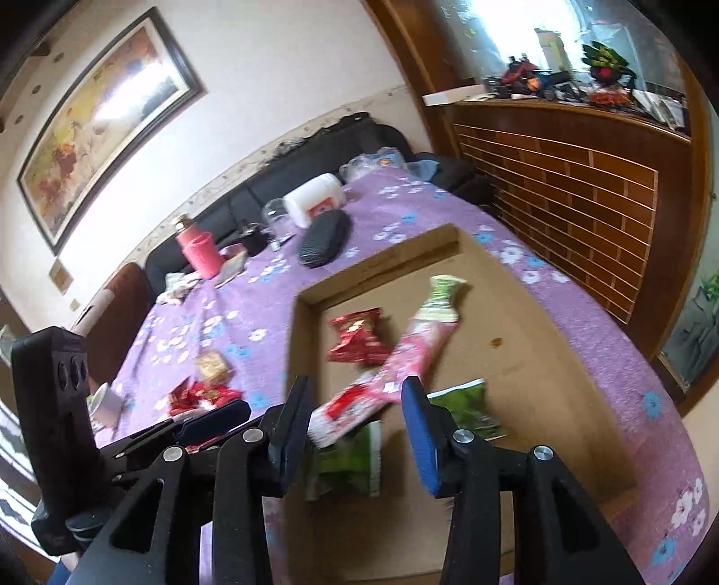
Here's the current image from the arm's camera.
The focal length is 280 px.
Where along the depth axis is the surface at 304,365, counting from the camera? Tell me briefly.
Close to 0.27 metres.
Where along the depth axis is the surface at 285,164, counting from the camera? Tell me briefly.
Close to 1.40 metres.
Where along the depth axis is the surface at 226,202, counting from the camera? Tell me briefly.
Close to 1.43 metres.
